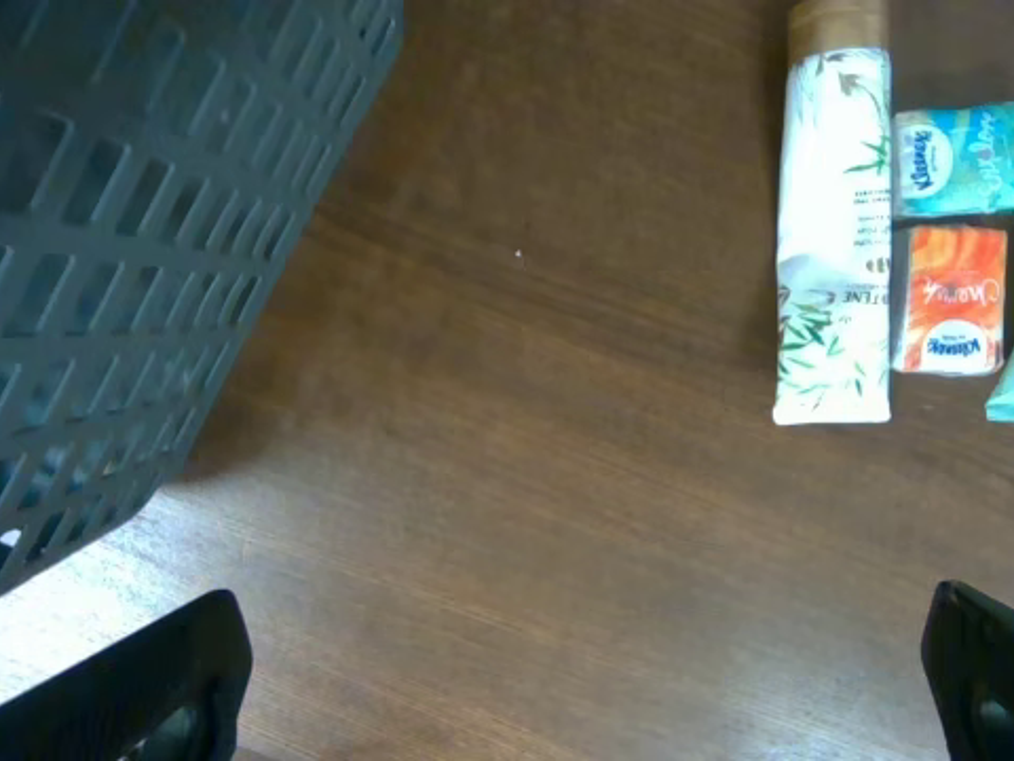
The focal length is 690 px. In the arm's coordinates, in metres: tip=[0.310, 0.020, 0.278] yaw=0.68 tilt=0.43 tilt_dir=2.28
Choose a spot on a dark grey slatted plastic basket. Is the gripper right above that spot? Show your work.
Dark grey slatted plastic basket: at (136, 125)
Spot straight below the gripper: (599, 427)
Error right in the picture: about -0.134 m
Error up in the picture: about 0.105 m
Picture right, in the arm's axes = (cos(yaw), sin(yaw)) = (cos(0.68), sin(0.68)) = (0.778, 0.629)
Picture up, in the arm's axes = (-sin(yaw), cos(yaw)) = (-0.629, 0.778)
Move = error right * picture right + error up * picture up = -0.134 * (0.778, 0.629) + 0.105 * (-0.629, 0.778) = (-0.170, -0.003) m
New position = tip + move = (0.310, 0.020) + (-0.170, -0.003) = (0.140, 0.017) m
Length of the move = sqrt((-0.170)^2 + (-0.003)^2) = 0.170 m
Lined up (within 0.02 m)? 0.170 >= 0.02, so no
